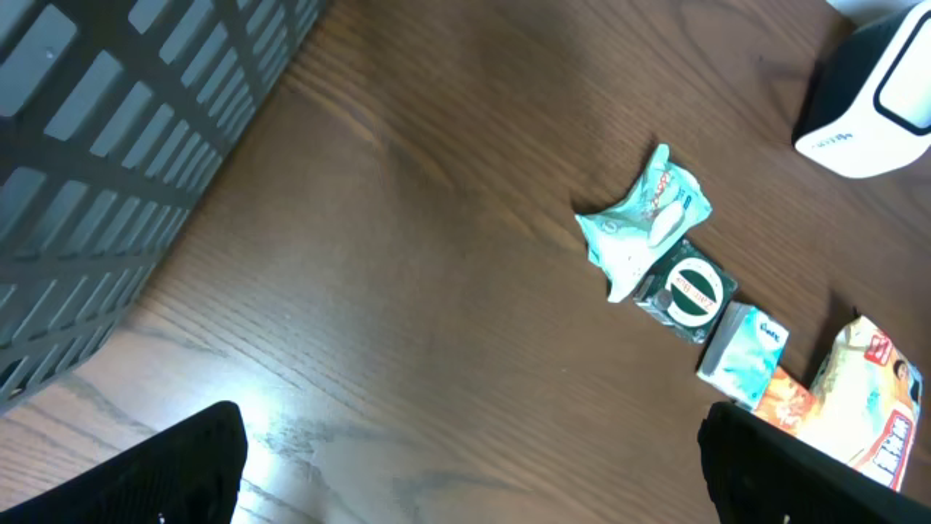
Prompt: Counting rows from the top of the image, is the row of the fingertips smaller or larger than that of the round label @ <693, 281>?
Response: larger

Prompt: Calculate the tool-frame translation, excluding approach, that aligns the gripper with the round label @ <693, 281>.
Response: right: 18.2 cm, down: 10.9 cm

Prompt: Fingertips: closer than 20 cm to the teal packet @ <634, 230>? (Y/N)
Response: N

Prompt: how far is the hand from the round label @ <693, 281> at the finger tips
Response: roughly 34.1 cm

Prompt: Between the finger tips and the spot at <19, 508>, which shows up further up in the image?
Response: the finger tips

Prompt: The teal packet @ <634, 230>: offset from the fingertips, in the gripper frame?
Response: right: 12.7 cm, down: 6.5 cm, forward: 26.7 cm

